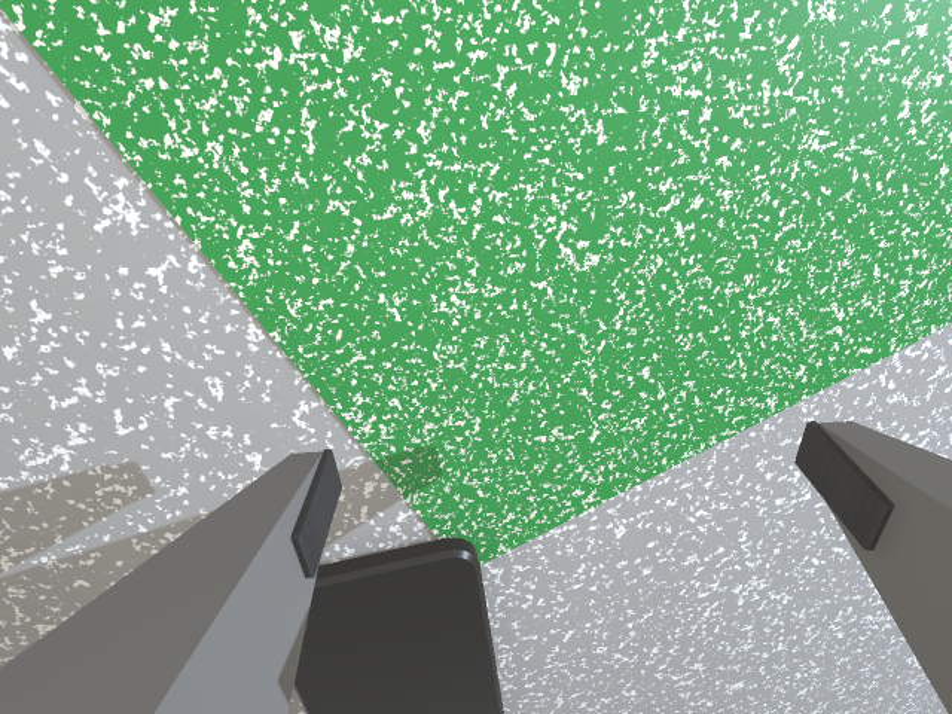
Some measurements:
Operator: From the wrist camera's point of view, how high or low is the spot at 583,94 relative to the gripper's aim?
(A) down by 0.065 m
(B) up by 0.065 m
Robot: (B) up by 0.065 m
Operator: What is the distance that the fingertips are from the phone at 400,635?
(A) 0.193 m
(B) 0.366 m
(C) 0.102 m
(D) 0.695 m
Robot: (C) 0.102 m
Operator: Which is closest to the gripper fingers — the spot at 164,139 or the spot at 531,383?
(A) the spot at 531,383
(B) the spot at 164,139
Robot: (A) the spot at 531,383
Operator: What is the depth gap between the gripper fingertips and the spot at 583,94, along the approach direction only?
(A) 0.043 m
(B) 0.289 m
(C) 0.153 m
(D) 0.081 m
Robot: (A) 0.043 m
